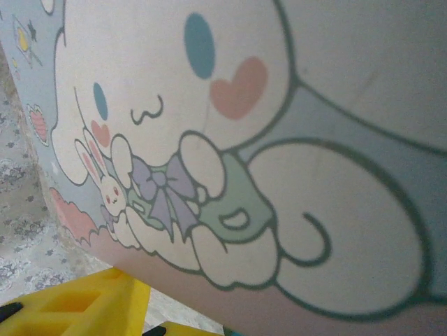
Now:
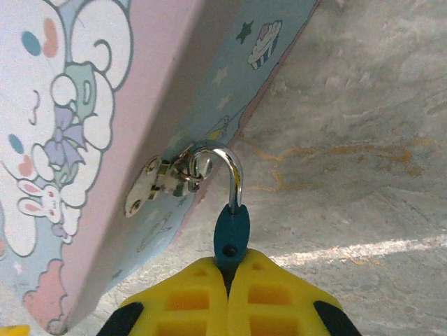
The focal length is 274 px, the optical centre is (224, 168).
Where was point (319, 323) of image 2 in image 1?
on the gripper
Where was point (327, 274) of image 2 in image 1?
out of view
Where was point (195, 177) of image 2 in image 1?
moved
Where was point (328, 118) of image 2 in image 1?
out of view
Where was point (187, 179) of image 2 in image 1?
moved
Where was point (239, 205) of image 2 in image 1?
moved
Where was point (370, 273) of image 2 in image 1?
out of view
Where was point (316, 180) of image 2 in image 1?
out of view
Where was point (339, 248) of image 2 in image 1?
out of view
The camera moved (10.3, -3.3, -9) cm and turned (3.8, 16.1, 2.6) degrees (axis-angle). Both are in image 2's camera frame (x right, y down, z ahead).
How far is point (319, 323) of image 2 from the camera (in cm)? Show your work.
Same point in image 1: it moves with the camera, so can't triangulate
Estimated depth ≈ 5.5 cm
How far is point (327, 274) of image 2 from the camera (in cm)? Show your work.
Same point in image 1: out of view, so can't triangulate
Estimated depth ≈ 13.0 cm
